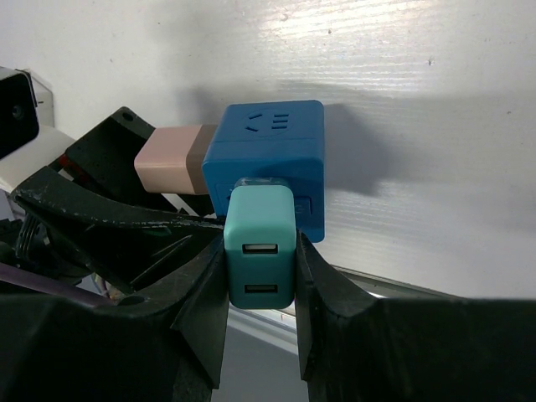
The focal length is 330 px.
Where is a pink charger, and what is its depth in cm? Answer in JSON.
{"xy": [172, 170], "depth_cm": 18.2}
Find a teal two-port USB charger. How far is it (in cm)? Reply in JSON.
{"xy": [260, 247], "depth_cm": 12.1}
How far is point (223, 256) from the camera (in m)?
0.115
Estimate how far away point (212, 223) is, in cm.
17.8
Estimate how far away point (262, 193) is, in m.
0.139
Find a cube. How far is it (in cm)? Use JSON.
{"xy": [264, 159], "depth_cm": 15.3}
